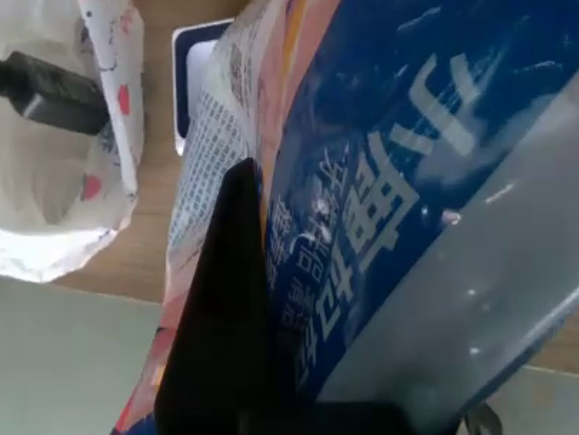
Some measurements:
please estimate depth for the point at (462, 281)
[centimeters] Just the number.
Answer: 5.8
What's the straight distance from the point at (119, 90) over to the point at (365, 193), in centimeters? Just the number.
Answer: 39.6
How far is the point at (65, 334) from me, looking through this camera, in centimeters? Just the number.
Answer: 146.7
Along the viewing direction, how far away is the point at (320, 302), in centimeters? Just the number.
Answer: 7.4
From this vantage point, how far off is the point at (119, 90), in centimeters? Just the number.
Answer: 40.8
